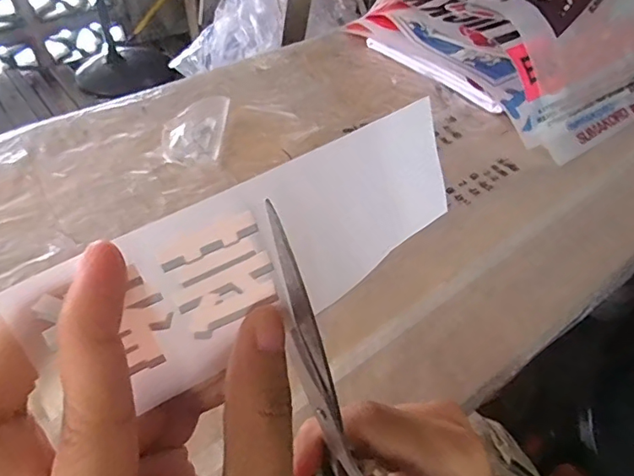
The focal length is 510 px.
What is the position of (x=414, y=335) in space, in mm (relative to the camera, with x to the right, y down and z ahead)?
(81, 81, 420)

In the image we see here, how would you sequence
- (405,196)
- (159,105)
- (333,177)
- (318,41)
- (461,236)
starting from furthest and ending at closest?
1. (318,41)
2. (159,105)
3. (461,236)
4. (405,196)
5. (333,177)

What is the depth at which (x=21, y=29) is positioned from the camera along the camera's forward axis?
88.29 inches

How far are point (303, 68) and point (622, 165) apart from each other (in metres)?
0.43

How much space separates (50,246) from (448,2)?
550mm

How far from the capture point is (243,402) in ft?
0.48

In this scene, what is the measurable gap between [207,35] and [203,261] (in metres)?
1.42

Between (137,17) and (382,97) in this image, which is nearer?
(382,97)

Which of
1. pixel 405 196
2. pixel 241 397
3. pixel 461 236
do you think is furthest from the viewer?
pixel 461 236

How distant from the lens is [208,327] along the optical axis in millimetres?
155

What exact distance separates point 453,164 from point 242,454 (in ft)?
1.60

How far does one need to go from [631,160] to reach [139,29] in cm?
242.7

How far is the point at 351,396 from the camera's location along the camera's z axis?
1.240 ft

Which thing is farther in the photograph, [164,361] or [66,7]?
[66,7]

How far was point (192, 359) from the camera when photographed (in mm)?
153

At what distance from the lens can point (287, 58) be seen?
29.23 inches

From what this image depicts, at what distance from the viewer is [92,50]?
95.65 inches

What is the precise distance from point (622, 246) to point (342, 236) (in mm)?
431

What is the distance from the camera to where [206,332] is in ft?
0.51

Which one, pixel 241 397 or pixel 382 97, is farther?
pixel 382 97

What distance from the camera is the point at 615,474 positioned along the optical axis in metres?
0.72

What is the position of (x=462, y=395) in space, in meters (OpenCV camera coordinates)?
(0.111, 0.121, 0.387)

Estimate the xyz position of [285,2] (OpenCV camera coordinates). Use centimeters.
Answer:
(-8.0, -60.5, 130.2)
